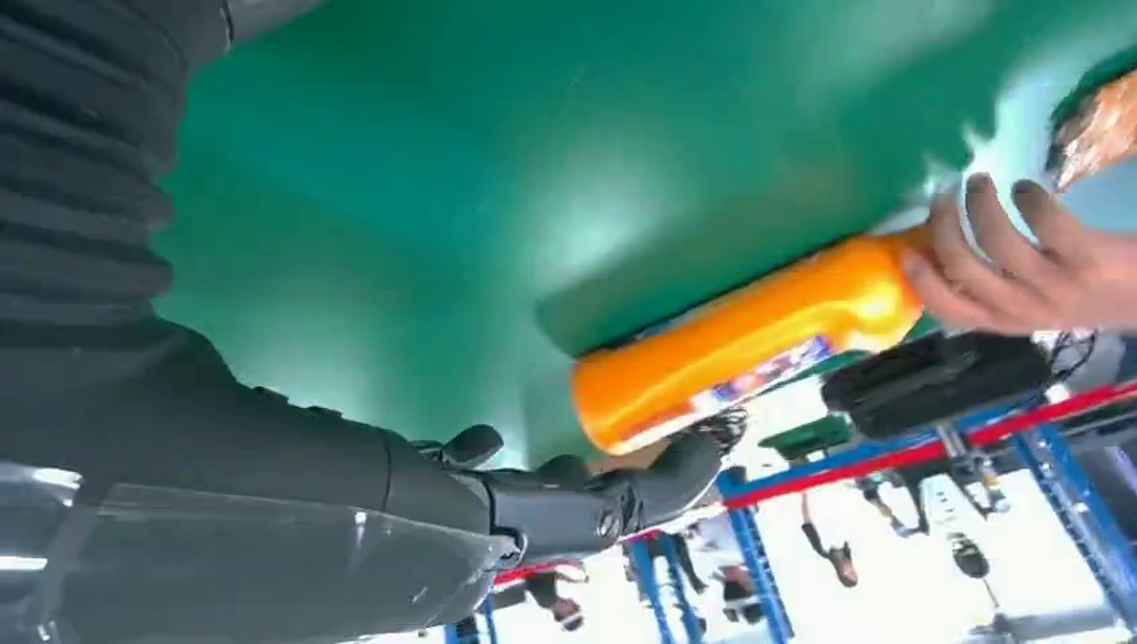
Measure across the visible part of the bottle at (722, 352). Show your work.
Actual size ≈ 23.0 cm
Edge pixels: (579, 410), (904, 279)
Apparent size = √((904 - 579)² + (410 - 279)²) = 350 px
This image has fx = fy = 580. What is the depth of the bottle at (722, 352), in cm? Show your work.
Depth = focal length × actual size / apparent size = 580 × 23.0 / 350 = 38.1 cm
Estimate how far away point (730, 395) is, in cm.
41.7
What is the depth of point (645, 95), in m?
0.214
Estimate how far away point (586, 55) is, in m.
0.189
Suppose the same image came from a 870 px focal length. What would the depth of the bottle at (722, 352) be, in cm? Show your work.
Depth = focal length × actual size / apparent size = 870 × 23.0 / 350 = 57.2 cm
